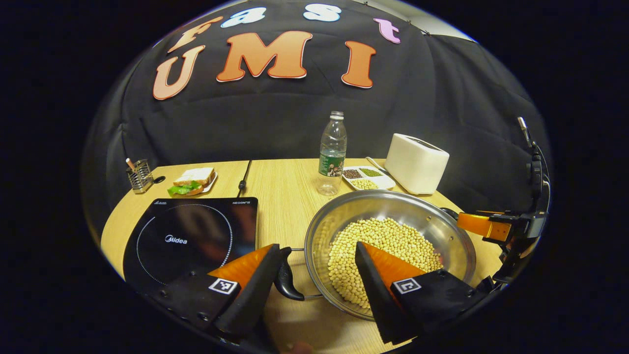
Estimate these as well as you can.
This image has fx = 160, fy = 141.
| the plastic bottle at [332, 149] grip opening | 5.9cm. |
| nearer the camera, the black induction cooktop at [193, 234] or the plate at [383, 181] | The black induction cooktop. |
